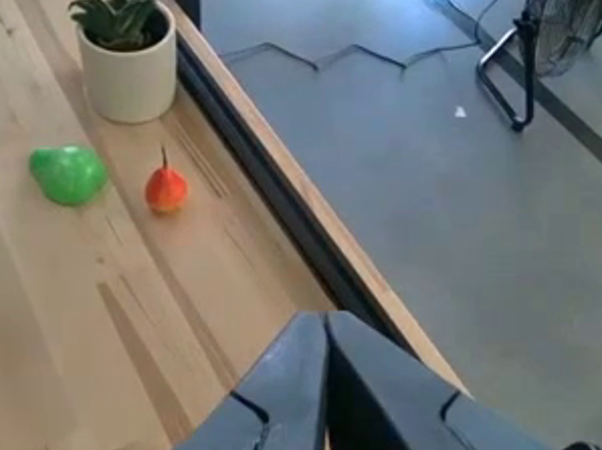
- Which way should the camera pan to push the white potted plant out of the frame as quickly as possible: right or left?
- right
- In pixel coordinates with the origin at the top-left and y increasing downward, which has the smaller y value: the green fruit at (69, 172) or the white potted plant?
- the white potted plant
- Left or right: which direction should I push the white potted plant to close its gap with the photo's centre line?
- right
